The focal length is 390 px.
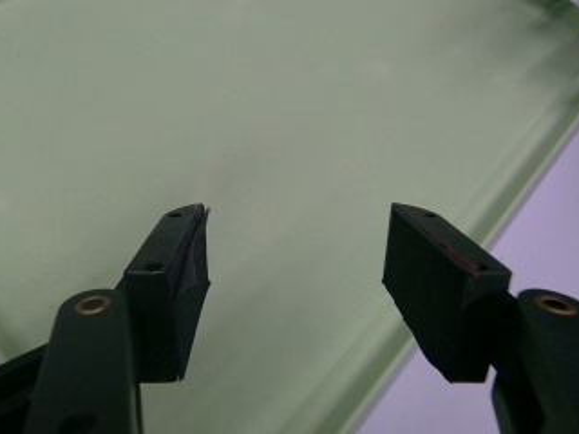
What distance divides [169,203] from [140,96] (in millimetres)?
60

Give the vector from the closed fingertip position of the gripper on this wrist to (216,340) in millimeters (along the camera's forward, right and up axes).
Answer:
(38, -29, -41)

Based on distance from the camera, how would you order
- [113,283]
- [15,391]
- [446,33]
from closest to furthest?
[15,391] < [113,283] < [446,33]

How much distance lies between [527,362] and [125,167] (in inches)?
6.35

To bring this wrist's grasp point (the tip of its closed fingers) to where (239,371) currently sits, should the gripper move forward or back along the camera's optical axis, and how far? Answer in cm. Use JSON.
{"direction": "forward", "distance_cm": 3.6}

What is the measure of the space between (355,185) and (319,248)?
0.131 ft

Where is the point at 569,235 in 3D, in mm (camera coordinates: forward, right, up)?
(218, 147, -10)

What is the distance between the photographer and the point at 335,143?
0.670ft

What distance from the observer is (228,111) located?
0.20 metres

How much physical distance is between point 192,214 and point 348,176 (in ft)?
0.37

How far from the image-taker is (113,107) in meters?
0.18

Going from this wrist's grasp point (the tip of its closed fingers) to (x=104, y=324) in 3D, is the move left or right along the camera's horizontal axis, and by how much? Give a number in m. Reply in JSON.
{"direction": "left", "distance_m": 0.031}

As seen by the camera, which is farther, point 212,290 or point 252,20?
point 252,20

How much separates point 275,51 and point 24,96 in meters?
0.13

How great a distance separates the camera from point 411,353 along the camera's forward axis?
0.558 feet

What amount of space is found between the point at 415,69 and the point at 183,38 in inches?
5.34

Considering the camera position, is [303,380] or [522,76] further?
[522,76]

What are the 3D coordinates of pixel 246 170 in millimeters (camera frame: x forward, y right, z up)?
(186, -20, 22)

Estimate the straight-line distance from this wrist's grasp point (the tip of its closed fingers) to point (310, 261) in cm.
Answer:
6.3

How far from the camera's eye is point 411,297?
92 millimetres

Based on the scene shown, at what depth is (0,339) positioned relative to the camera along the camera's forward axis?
5.21 inches

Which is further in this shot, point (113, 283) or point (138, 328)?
point (113, 283)

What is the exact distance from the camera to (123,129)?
17.9 centimetres

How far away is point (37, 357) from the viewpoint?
64 millimetres

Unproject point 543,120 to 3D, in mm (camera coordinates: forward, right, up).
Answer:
(247, 152, 58)

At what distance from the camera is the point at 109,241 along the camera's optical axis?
0.516 ft

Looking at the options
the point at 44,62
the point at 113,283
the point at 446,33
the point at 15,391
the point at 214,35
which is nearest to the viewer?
the point at 15,391
